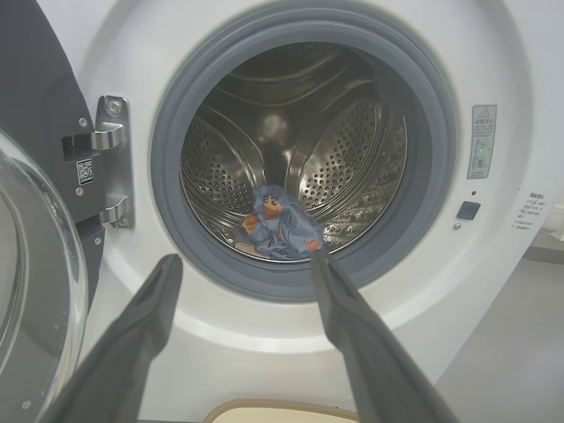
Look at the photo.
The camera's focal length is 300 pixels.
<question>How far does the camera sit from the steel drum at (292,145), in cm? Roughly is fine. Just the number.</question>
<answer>66</answer>
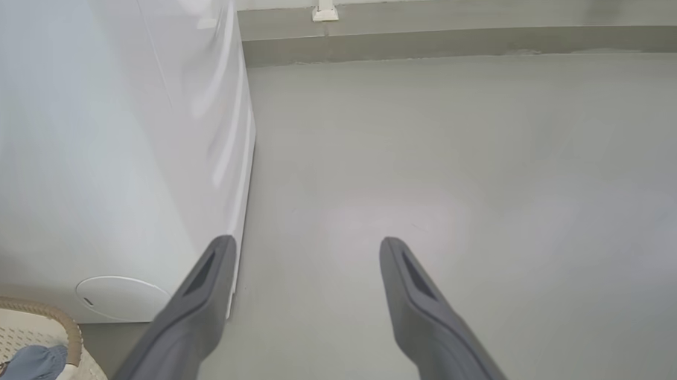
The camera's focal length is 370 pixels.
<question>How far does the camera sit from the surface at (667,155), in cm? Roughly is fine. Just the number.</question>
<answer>74</answer>
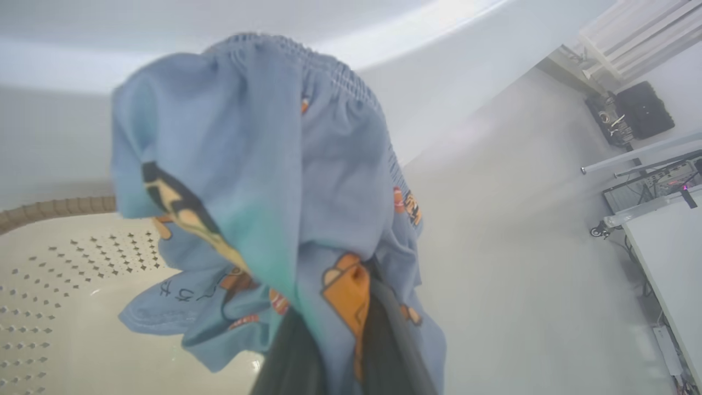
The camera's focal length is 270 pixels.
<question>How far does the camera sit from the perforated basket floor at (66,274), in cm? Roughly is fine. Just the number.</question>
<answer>22</answer>
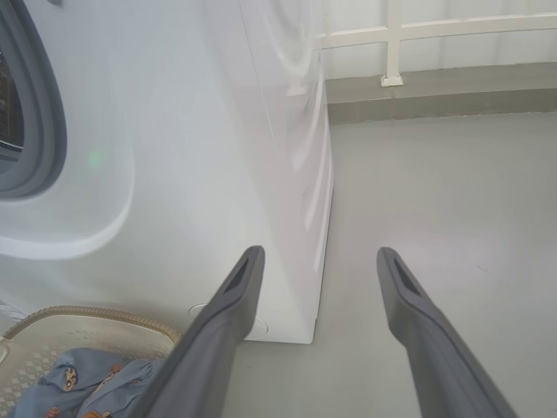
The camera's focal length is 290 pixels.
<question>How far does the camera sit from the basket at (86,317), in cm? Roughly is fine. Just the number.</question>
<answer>39</answer>
